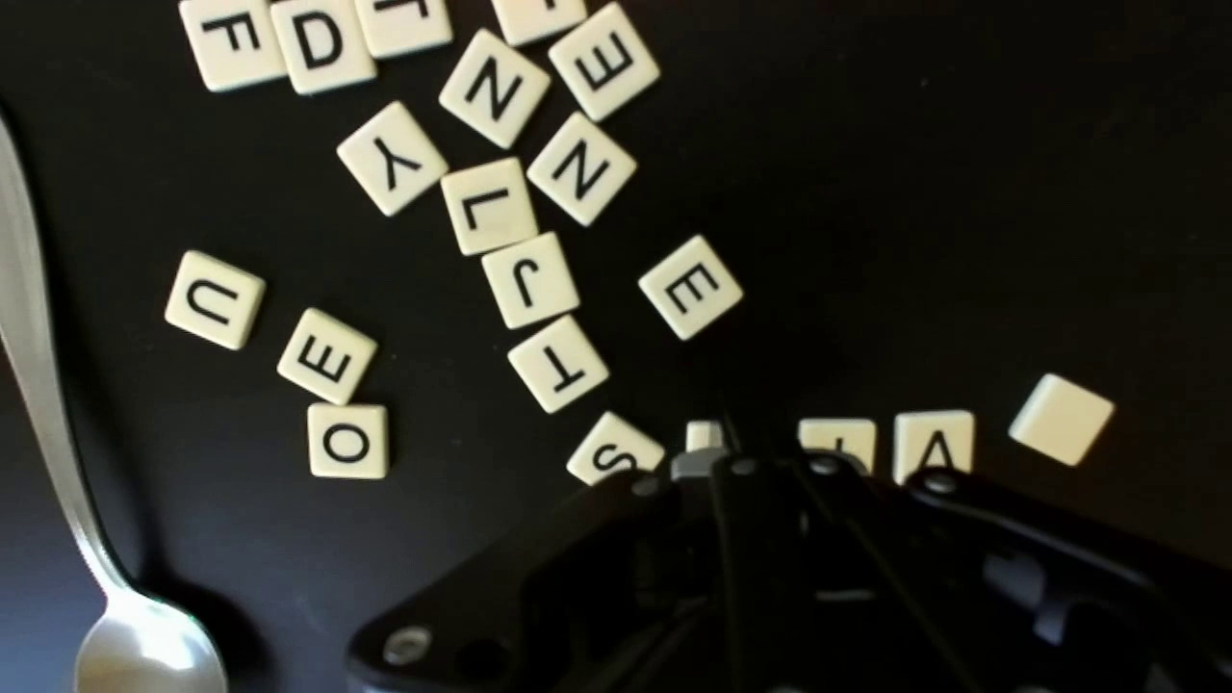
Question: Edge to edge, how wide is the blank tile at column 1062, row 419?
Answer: ~2.1 cm

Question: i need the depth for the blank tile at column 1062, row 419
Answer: ~18.0 cm

